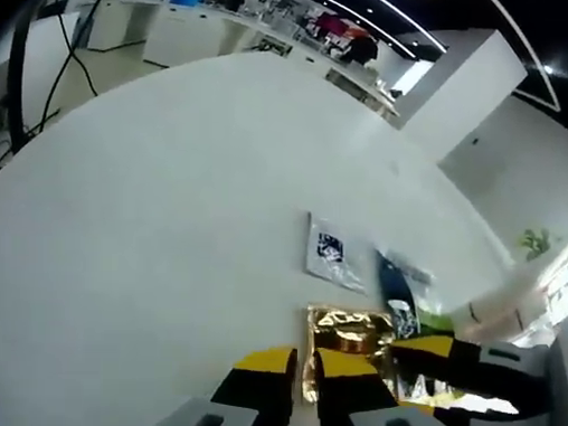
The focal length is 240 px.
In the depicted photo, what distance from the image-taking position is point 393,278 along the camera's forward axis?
7.66 inches

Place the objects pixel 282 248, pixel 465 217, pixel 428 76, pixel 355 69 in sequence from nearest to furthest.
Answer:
pixel 282 248 < pixel 465 217 < pixel 428 76 < pixel 355 69

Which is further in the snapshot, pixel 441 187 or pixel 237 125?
pixel 441 187

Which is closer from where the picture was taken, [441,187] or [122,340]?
[122,340]

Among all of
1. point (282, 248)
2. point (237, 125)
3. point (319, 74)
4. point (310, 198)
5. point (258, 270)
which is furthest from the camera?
point (319, 74)

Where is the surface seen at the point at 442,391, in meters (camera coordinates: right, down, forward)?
(0.126, 0.142, 0.117)

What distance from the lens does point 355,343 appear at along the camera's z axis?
0.403 ft

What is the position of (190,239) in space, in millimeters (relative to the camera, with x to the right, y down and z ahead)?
(-57, 15, 135)

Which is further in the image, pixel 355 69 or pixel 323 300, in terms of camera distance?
pixel 355 69

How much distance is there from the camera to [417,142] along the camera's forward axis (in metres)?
2.31

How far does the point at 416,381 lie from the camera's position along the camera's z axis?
0.386 feet

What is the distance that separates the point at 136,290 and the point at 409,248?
0.913 feet

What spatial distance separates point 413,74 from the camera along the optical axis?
13.075ft

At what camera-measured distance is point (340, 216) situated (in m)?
0.23

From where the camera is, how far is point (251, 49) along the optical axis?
362.3 cm

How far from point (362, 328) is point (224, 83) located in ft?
1.21

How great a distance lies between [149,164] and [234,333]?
0.13m

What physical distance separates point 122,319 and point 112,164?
112 millimetres

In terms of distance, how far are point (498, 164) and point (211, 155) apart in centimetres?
323.1

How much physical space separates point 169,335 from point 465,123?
3.03m

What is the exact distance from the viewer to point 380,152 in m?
0.47

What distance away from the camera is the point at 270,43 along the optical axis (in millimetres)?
3573

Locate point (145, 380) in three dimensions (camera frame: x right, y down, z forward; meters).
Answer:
(-0.066, 0.072, 0.073)
